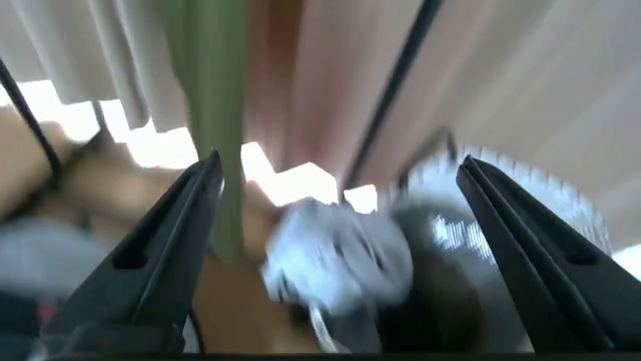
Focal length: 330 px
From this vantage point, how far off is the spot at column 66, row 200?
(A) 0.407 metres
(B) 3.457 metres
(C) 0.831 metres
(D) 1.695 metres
C
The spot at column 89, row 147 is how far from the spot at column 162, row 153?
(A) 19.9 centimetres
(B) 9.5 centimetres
A
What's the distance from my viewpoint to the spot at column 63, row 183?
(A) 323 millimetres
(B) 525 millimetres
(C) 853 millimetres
C
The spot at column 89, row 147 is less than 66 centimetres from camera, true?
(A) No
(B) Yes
A
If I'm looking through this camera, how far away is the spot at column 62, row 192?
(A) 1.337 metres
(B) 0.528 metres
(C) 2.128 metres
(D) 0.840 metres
D
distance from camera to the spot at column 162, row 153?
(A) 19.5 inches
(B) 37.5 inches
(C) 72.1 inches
B
